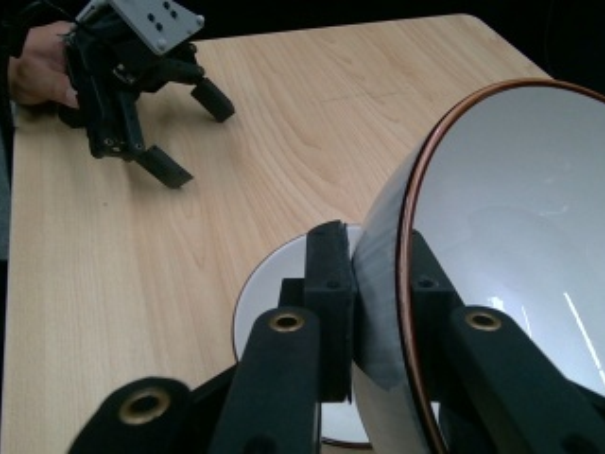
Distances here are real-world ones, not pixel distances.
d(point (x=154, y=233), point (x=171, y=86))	7.7 inches
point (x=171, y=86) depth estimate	17.4 inches
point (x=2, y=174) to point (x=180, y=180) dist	46.6 inches
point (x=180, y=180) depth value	13.4 inches
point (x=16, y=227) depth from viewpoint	12.6 inches
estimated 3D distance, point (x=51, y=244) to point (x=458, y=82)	17.7 inches
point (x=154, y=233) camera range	12.7 inches
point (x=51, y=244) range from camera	12.3 inches
